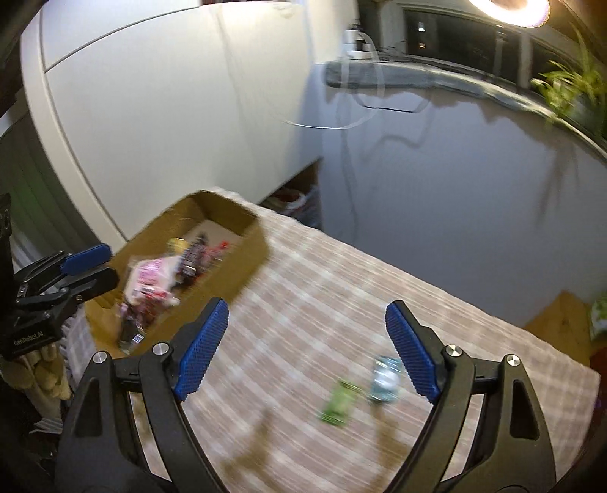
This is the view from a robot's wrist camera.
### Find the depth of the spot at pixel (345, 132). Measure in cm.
64.9 cm.

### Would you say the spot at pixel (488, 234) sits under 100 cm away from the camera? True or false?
True.

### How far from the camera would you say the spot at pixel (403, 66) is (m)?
0.406 m.

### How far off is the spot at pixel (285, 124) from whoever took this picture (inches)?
22.8 in.

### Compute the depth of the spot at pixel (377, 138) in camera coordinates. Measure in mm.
594 mm.

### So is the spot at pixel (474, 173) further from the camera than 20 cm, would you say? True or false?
True.

